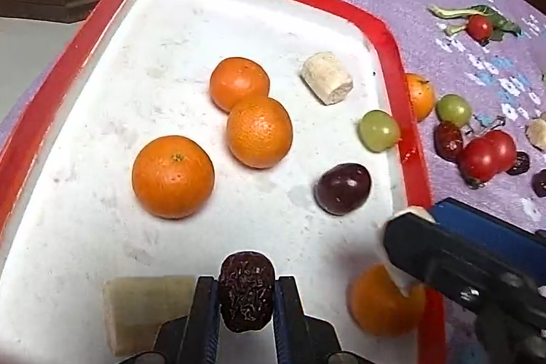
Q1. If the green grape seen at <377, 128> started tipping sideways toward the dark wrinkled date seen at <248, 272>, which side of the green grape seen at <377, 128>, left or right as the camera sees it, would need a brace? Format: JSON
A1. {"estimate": "left"}

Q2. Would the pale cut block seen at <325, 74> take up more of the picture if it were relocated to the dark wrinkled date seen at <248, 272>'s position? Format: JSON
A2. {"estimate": "yes"}

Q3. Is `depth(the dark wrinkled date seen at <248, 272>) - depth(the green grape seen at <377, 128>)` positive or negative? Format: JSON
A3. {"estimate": "negative"}

